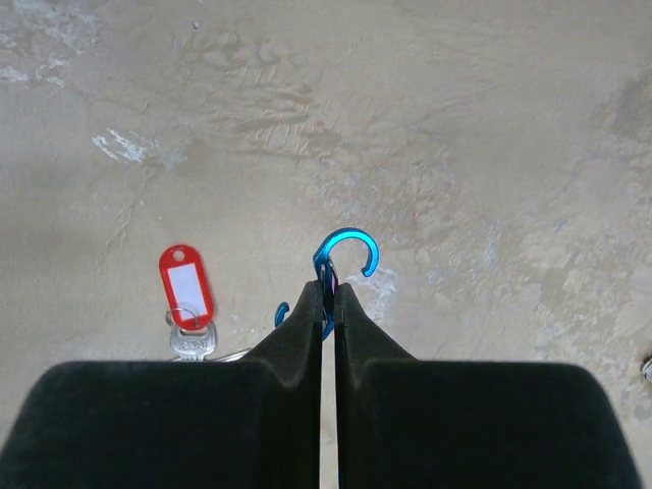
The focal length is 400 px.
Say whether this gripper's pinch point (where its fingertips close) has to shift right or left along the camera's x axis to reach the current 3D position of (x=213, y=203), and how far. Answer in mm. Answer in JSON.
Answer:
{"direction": "left", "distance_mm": 64}

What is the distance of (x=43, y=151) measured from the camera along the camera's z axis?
0.640 feet

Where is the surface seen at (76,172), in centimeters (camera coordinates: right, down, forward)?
(-12.9, -3.9, 20.0)

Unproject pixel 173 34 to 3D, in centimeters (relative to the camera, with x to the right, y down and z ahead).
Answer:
(-8.0, -10.9, 19.9)

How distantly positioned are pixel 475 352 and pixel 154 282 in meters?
0.211

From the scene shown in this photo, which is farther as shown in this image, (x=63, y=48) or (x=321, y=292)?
(x=63, y=48)

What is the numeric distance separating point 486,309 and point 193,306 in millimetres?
189

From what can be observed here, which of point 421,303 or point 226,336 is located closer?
point 226,336

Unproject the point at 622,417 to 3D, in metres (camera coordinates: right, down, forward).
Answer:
(0.235, 0.135, 0.319)

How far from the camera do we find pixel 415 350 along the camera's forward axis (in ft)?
0.866

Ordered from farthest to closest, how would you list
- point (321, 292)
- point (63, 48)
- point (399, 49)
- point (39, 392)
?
point (399, 49), point (63, 48), point (321, 292), point (39, 392)

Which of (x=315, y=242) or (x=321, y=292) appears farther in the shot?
(x=315, y=242)

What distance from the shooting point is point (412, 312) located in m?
0.258

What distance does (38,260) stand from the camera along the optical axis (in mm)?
203

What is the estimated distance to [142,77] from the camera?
0.199 meters

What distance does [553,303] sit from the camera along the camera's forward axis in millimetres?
283

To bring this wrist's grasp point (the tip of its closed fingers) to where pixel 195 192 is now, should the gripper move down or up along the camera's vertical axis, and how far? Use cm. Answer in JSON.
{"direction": "up", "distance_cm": 4.7}

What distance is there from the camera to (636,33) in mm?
260

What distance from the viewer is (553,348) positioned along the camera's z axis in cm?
29.1

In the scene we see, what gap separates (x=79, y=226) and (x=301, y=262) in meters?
0.118

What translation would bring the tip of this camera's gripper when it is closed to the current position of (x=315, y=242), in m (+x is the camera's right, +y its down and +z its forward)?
(-0.009, -0.020, 0.086)

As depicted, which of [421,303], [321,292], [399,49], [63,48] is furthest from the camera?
[421,303]

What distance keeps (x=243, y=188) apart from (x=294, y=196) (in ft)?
0.094

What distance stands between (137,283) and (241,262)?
57 millimetres

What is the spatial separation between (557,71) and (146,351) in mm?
303

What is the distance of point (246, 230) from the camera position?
225 mm

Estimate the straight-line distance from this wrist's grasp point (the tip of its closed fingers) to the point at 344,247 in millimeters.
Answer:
92
